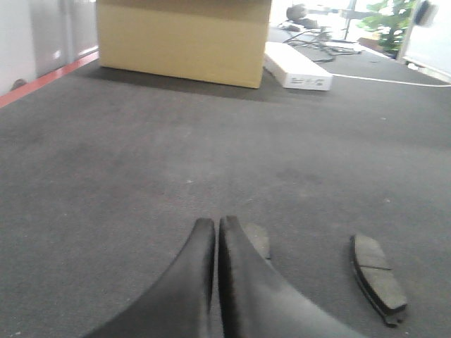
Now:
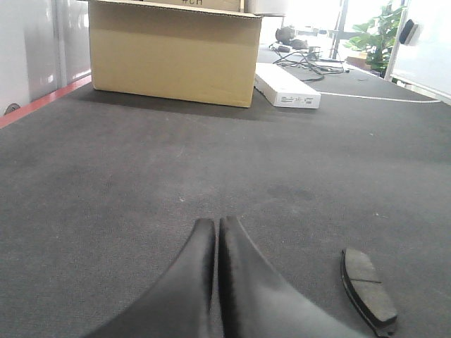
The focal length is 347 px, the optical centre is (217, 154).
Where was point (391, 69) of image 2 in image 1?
[404, 51]
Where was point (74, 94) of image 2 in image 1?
[81, 70]
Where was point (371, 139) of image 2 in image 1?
[382, 123]
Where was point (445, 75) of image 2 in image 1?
out of view
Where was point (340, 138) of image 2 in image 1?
[351, 121]
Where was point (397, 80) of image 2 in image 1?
[410, 63]
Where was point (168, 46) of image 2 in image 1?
[176, 23]
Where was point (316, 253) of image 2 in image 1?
[325, 237]
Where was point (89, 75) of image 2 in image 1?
[97, 52]
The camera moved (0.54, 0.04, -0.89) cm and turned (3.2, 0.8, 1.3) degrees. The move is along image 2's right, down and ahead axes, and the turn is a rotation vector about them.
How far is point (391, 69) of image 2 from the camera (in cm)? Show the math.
In image 1: (404, 51)
Lens distortion: small
Without the rotation = (404, 51) rotated by (-3.2, -0.8, -1.3) degrees = (393, 68)
Shift in x = 393 - 391 = 2 px, too small to triangulate
Depth: about 178.0 cm
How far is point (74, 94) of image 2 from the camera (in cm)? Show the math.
In image 1: (81, 70)
Lens distortion: small
Without the rotation = (81, 70) rotated by (-3.2, -0.8, -1.3) degrees = (75, 93)
Shift in x = 75 - 74 = 1 px, too small to triangulate
Depth: about 94.0 cm
